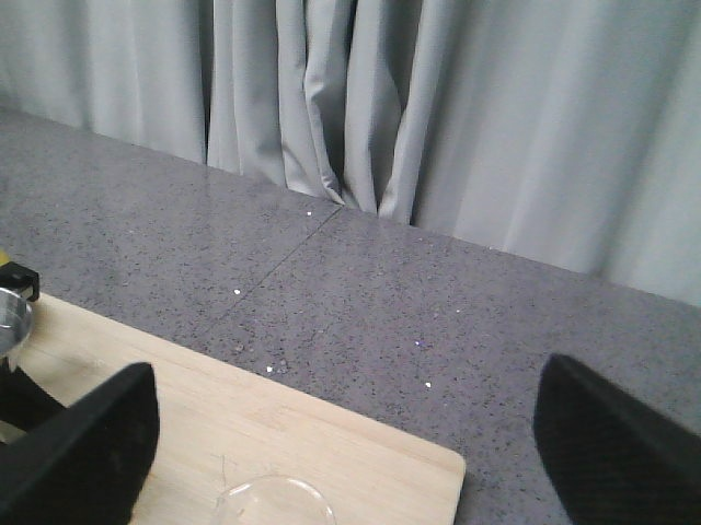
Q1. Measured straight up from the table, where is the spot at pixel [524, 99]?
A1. It's 6 inches up.

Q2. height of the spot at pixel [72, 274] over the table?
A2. It's 0 inches up.

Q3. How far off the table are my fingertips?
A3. The tips are 8 inches up.

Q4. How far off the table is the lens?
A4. It's 11 inches up.

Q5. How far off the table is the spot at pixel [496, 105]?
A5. It's 6 inches up.

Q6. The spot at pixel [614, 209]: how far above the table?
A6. Its height is 3 inches.

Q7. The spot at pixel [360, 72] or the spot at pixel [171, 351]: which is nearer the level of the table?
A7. It's the spot at pixel [171, 351].

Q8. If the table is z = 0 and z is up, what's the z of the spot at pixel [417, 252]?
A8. Its height is 0 inches.

